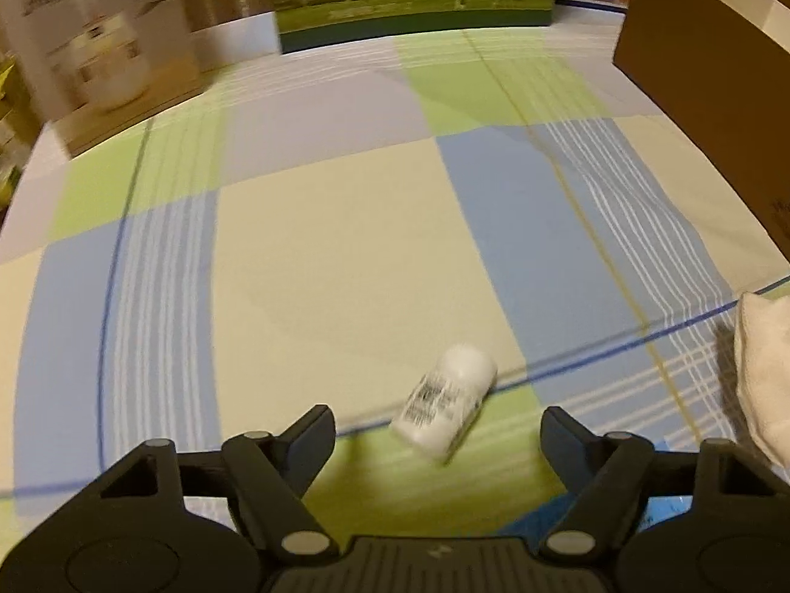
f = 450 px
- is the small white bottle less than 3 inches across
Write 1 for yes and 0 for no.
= 1
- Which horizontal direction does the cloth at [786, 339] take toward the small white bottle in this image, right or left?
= left
